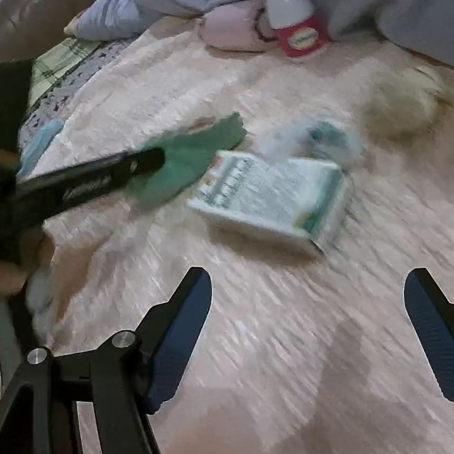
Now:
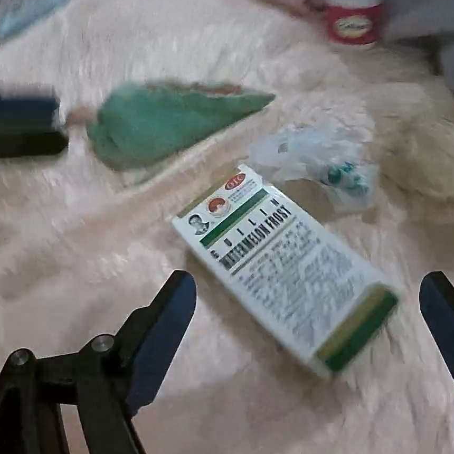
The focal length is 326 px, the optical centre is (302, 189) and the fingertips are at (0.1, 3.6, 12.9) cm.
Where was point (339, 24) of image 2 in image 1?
[291, 42]
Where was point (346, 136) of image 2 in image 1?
[327, 118]
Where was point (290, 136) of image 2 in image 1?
[280, 129]
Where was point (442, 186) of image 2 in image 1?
[415, 117]
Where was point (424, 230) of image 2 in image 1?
[427, 162]
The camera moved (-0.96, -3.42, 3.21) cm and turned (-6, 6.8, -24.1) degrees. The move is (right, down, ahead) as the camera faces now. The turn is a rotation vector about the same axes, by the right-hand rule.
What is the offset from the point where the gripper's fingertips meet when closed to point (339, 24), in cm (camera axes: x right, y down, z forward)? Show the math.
Match in image 1: (291, 42)
Lens distortion: too large to triangulate
Depth ≈ 26.8 cm
Right of the camera ≈ 3.3 cm
Down from the camera ≈ -15.0 cm
From the fingertips = (right, down, depth) - fingertips = (3.3, -15.0, 26.8) - (0.1, 3.6, 12.9) = (3.2, -18.6, 13.9) cm
Between the fingers? no
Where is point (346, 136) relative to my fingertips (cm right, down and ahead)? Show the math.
Match in image 1: (327, 118)
Lens distortion: small
Without the rotation = (327, 118) rotated by (6, -6.8, 24.1) degrees = (324, 92)
Parallax in y = 92 - 136 = -44 px
Pixels from centre = 92 - 189 = -97 px
Depth = (focal length × move down - pixels from centre × move ahead) / parallax = (326 × (-3.42) - (-97) × 3.21) / (-44) = (-1114.92 - (-311.37)) / (-44) = -803.55 / (-44) = 18.3 cm
Right of the camera = (x - centre x) × depth / focal length = (346 - 302) × 18.3 / 326 = 2.5 cm
Down from the camera = (y - centre y) × depth / focal length = (136 - 189) × 18.3 / 326 = -3.0 cm
From the fingertips = (right, down, depth) - fingertips = (2.5, -3.0, 18.3) - (0.1, 3.6, 12.9) = (2.4, -6.6, 5.4) cm
Between the fingers? no
